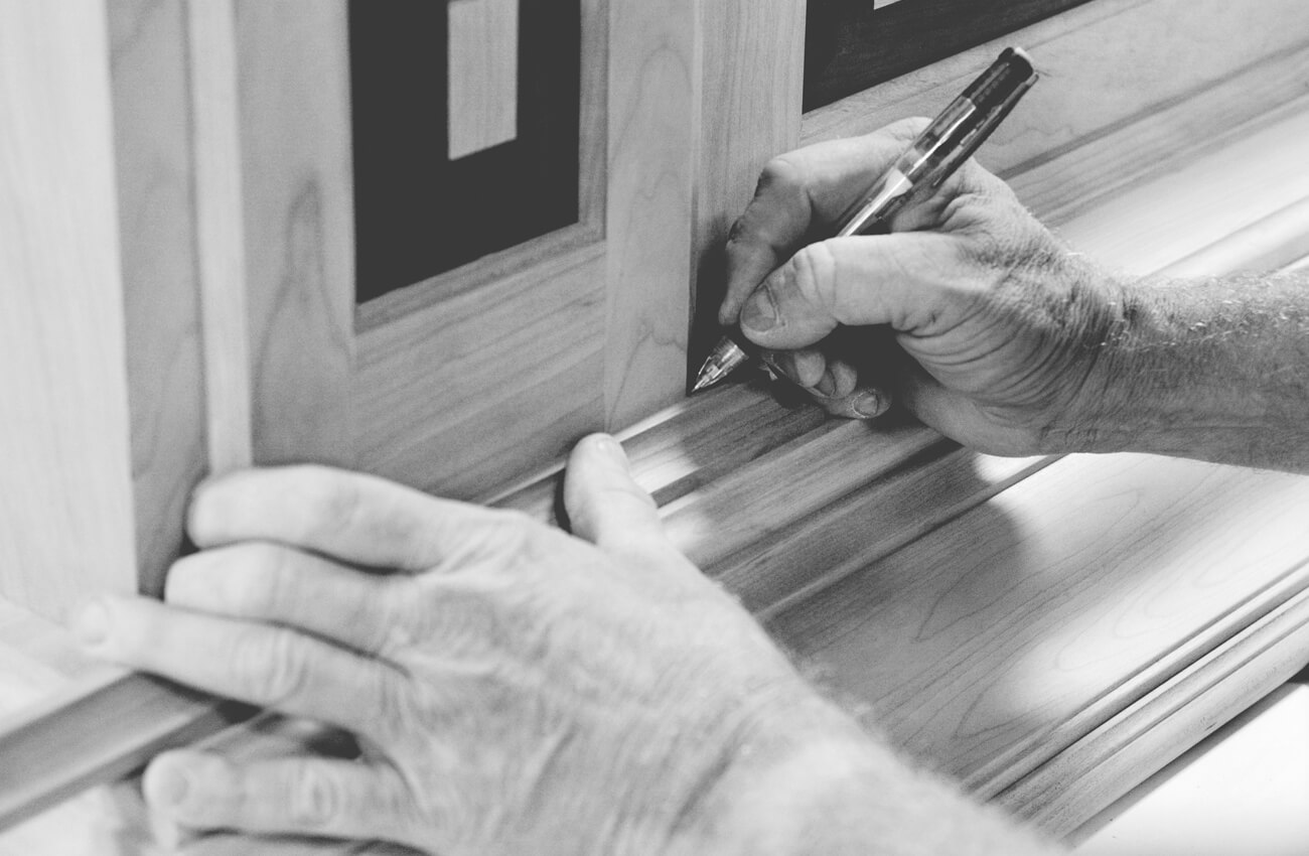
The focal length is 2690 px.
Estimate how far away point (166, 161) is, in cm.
57.7
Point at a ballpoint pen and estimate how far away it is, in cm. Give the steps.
Pixel: (916, 170)
Opposite edges: (692, 390), (1029, 57)
Apparent size = √((1029 − 692)² + (390 − 57)²) = 474 px
Physical size ≈ 13.0 cm
Distance from the camera = focal length × physical size ÷ apparent size = 2690 × 13.0 ÷ 474 = 73.8 cm
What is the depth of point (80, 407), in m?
0.601
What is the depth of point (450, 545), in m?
0.624
